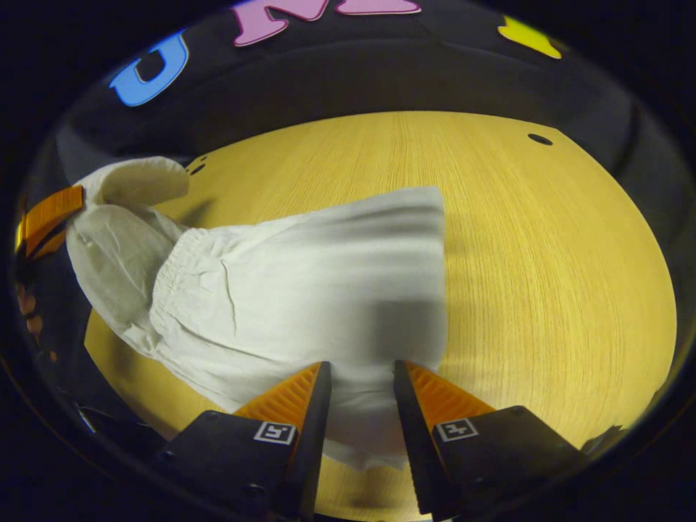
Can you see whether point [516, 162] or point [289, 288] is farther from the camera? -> Point [516, 162]
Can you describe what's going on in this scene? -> A pale piece of fabric with a gathered, elastic-looking section lies on a wood-grain table, and an orange gripper tip at the left seems to be holding one end of it. Two black and orange gripper fingers reach in from the bottom. Behind the table is a dark backdrop with colourful letters on it.
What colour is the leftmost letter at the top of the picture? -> Light blue.
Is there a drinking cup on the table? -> No, there is no cup on the table.
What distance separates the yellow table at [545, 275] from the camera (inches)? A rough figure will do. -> 6 inches
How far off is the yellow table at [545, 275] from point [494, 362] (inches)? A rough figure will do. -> 4 inches
